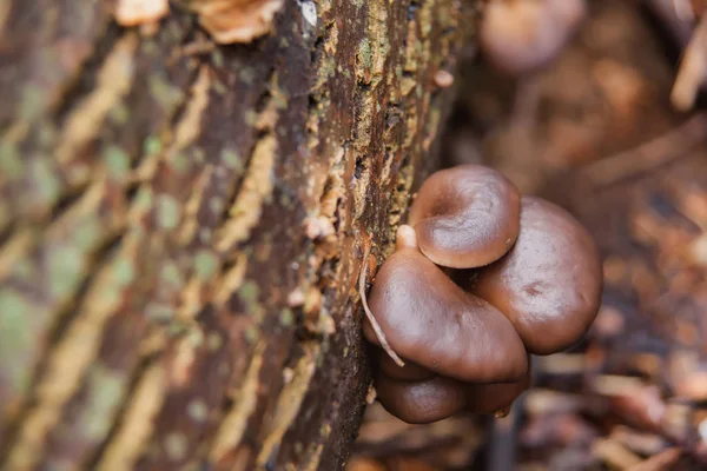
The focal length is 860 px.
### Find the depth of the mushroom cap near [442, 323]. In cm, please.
I'd say 21.4 cm.

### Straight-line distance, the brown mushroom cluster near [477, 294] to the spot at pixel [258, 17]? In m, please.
Approximately 0.103 m.

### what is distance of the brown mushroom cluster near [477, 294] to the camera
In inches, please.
Maybe 9.6 in.

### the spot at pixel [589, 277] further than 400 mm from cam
Nope

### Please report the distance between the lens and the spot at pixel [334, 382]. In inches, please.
8.6 in, roughly.

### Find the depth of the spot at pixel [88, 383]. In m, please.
0.164 m or so.

